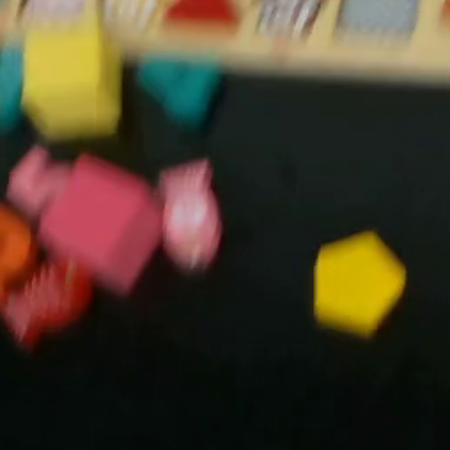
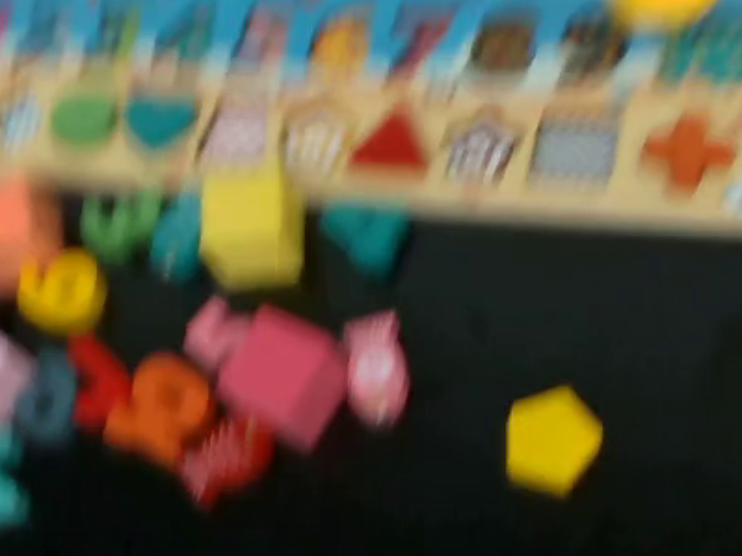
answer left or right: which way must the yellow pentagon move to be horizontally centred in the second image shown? left
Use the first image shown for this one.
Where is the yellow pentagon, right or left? right
